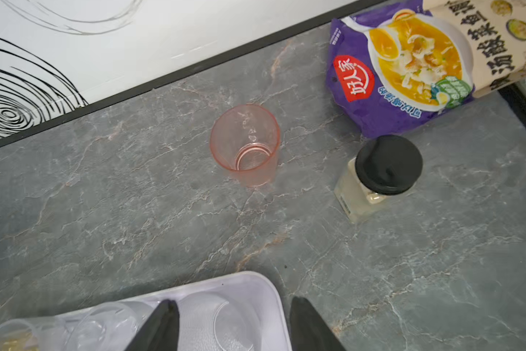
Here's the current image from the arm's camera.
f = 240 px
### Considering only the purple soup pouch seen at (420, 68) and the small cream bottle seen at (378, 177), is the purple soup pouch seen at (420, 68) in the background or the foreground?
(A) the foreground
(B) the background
B

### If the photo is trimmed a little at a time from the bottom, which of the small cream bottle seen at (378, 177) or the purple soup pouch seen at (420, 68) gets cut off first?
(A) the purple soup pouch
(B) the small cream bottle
B

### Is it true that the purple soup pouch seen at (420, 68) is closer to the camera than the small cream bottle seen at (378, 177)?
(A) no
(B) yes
A

